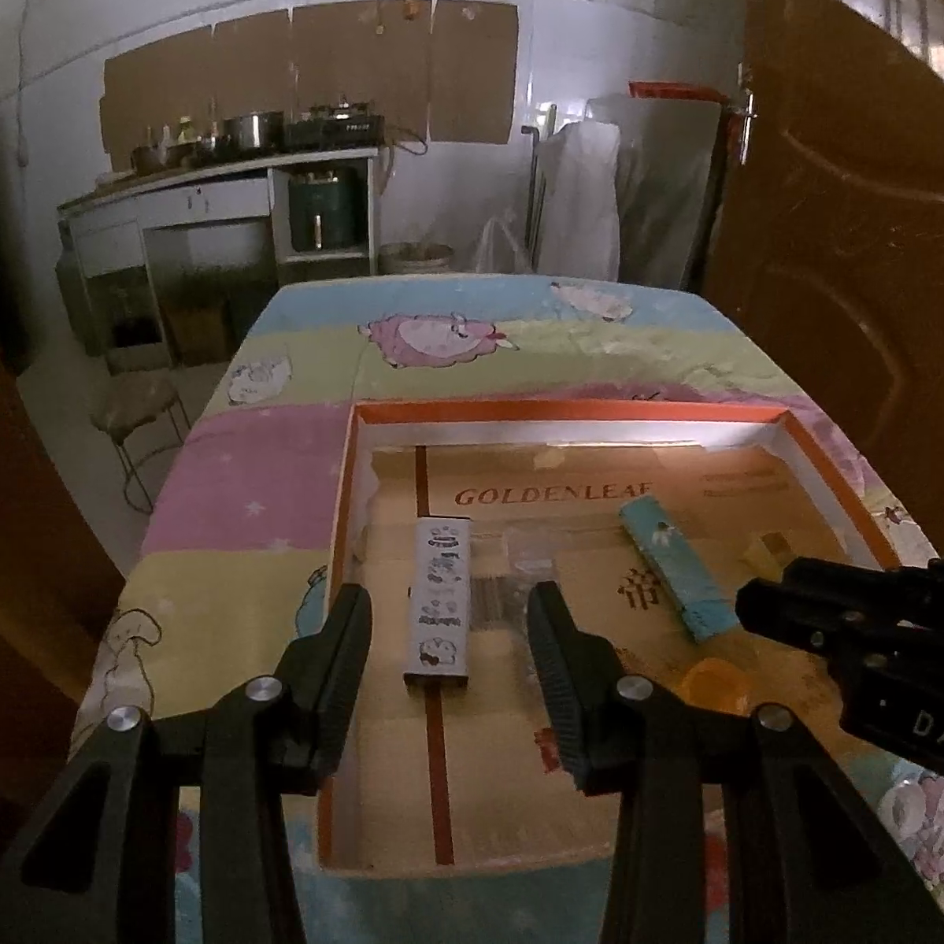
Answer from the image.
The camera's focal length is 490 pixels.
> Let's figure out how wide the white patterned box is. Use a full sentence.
A gripper closing on the white patterned box needs an opening of about 2.5cm.
